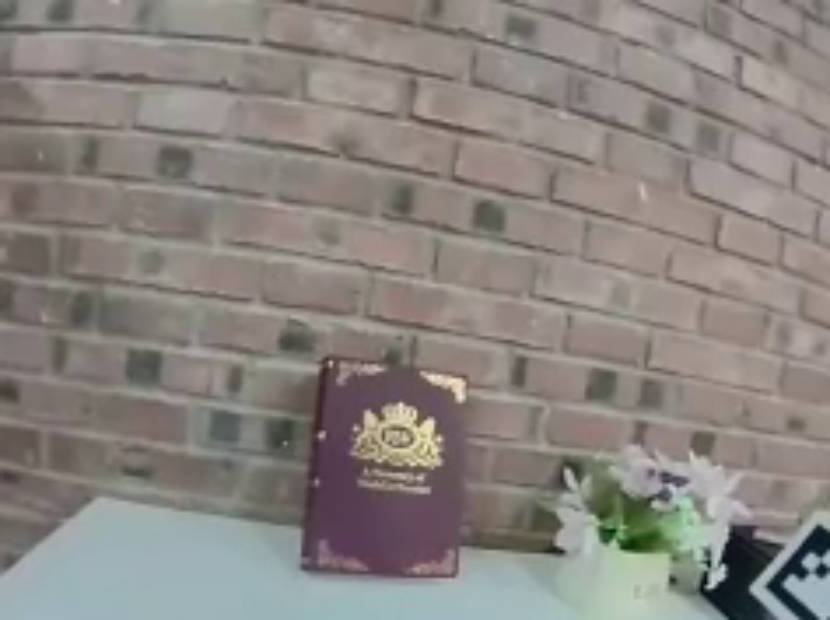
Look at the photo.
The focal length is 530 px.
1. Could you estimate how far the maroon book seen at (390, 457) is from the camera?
Around 542mm.
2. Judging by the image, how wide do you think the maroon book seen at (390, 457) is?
Around 158mm.
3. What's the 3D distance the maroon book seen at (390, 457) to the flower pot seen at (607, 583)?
Around 263mm.
